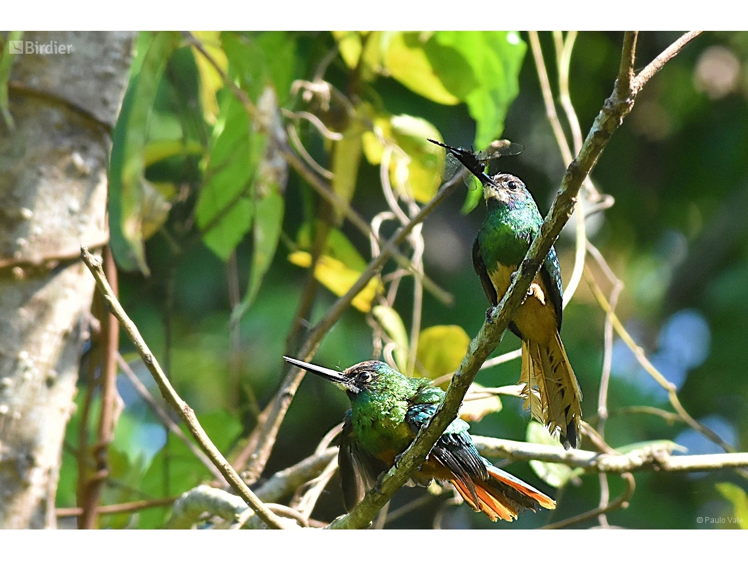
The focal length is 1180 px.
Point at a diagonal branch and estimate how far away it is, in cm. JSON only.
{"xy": [504, 306], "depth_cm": 62.1}
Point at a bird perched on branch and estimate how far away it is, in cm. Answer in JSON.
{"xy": [539, 300], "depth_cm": 70.6}
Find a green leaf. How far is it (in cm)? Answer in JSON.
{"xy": [135, 155], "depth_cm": 89.5}
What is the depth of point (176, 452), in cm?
99.0
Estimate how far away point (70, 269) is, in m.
0.868
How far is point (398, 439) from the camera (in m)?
0.753
